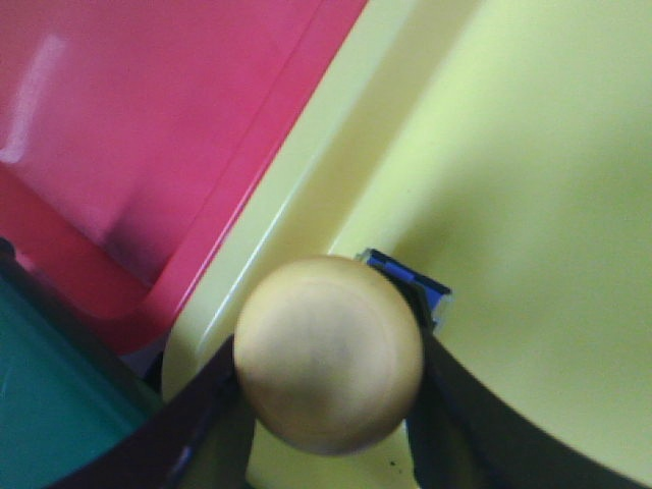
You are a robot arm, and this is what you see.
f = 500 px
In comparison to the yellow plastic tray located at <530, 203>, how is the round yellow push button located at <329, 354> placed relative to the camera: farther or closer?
Closer.
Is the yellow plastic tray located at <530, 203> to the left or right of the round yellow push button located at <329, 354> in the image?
Right.
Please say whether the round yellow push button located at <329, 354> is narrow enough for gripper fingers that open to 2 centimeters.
No.
